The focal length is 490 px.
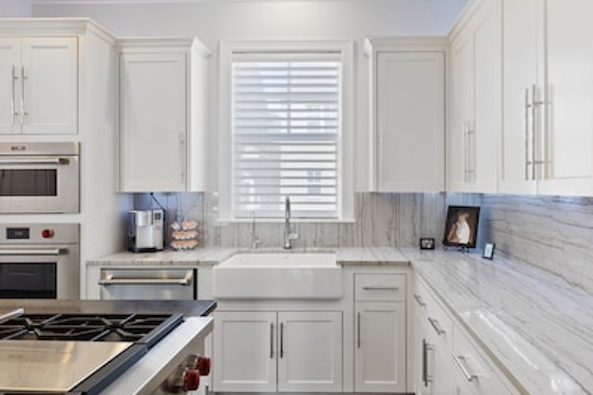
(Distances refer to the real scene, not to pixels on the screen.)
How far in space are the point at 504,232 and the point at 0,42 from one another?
3.19 metres

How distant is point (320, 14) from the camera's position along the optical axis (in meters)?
3.46

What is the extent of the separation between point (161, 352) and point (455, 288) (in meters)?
1.30

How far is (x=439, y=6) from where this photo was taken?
3379 mm

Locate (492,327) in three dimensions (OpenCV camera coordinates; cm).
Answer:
(60, 40, 147)

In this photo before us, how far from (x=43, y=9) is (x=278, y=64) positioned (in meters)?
1.75

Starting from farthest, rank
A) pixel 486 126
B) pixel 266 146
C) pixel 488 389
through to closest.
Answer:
pixel 266 146 → pixel 486 126 → pixel 488 389

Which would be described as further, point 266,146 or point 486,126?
point 266,146

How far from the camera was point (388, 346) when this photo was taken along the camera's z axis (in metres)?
2.91

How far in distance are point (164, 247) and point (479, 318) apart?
2438 mm

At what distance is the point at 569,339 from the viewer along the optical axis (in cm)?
133

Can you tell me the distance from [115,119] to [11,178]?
2.28 ft

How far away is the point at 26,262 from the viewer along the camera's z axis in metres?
2.97

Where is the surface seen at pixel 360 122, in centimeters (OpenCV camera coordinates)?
(46, -54, 347)

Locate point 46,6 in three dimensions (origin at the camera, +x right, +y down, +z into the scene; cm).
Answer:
(-180, -138, 365)

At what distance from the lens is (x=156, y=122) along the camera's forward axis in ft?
10.7

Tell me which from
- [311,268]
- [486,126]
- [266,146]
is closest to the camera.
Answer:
[486,126]

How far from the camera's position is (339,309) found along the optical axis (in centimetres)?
291

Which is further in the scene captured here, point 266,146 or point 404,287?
point 266,146

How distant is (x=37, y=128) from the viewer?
2977 millimetres

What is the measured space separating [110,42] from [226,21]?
0.80 m

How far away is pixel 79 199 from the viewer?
2.94 metres
